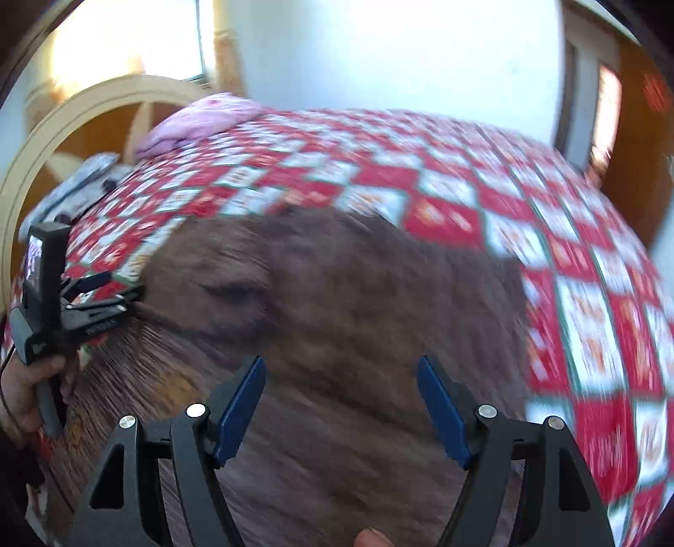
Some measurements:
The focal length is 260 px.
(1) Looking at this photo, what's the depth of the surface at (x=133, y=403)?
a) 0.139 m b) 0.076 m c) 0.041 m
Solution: a)
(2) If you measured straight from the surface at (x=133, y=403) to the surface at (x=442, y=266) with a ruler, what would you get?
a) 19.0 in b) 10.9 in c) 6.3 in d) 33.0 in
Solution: b)
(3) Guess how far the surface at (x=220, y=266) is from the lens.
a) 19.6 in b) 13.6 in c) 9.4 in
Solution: c)
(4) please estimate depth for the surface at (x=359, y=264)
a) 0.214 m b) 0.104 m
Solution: a)
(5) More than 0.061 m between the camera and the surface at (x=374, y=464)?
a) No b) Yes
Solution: b)
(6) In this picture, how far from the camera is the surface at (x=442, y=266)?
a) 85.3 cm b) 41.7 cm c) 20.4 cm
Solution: c)
